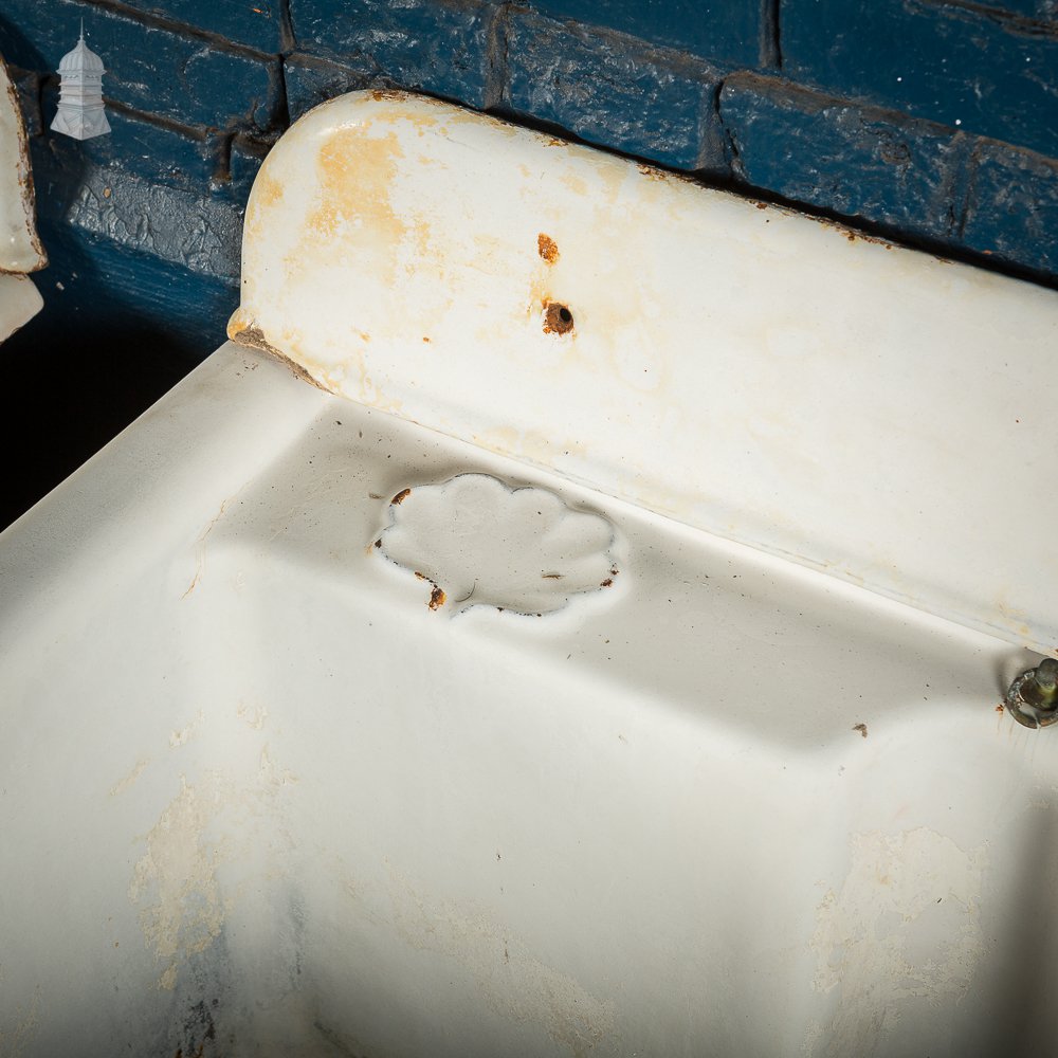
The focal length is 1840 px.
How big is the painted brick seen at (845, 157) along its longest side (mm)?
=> 200
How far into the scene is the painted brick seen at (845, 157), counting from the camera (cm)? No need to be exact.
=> 144
